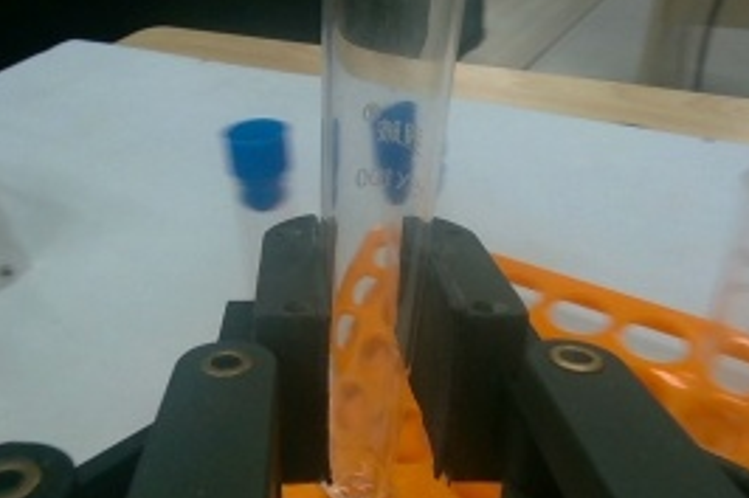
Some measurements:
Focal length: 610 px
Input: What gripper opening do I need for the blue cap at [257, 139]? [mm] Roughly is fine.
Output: 14
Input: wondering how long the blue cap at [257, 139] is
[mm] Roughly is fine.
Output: 22
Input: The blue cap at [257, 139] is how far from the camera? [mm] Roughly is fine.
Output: 147
